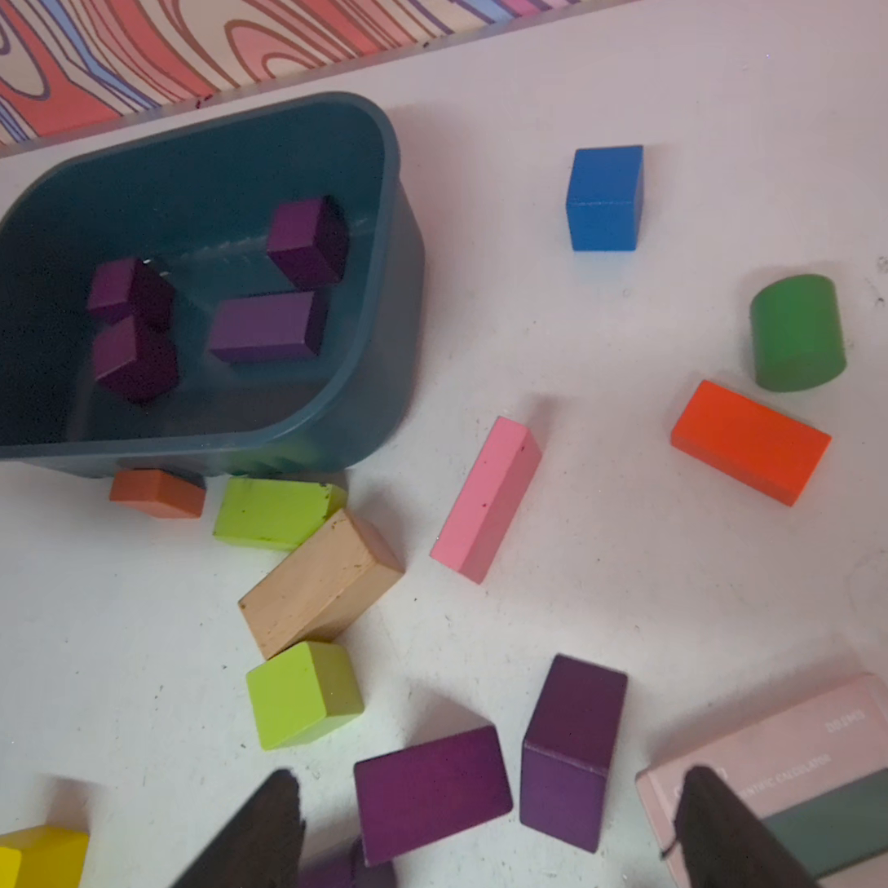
**Treating the picture as a map oriented with north at the top, which is further south: the pink calculator seen at (832, 772) or the pink bar seen at (483, 511)?**
the pink calculator

**Say the teal storage bin seen at (174, 198) is blown leftward. Does it drift toward the edge or the middle of the image?**
the edge

**On which side should I place a label so it stays clear of the teal storage bin seen at (174, 198), right or left?**
right

**If a strip of tape covers one side edge of the picture far enough to hide the pink bar seen at (483, 511) but not the pink calculator seen at (832, 772), which edge is it on: left or right?**
left

**If the pink calculator seen at (832, 772) and the purple bar seen at (429, 789) were packed in a box in reverse order from how the photo shows them, which side would the purple bar seen at (429, 789) be on, left or right?**
right

